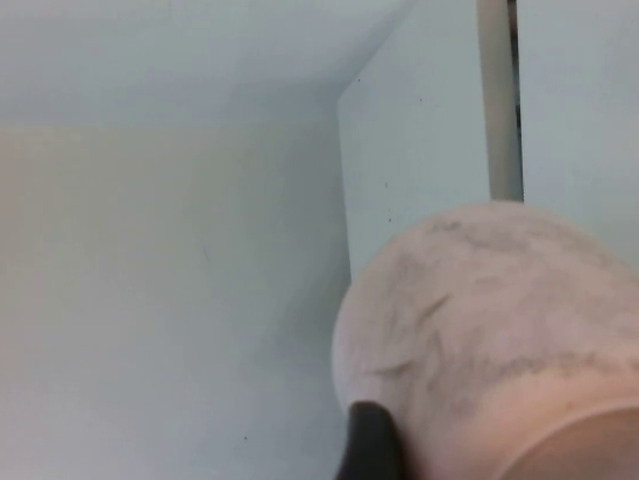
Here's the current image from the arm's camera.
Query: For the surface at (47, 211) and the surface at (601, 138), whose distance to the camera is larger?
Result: Farther: the surface at (47, 211)
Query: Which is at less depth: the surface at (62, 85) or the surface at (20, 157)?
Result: The surface at (62, 85) is closest.
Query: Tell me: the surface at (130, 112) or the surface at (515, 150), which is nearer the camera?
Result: The surface at (515, 150).
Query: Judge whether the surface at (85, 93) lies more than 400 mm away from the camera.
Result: Yes.
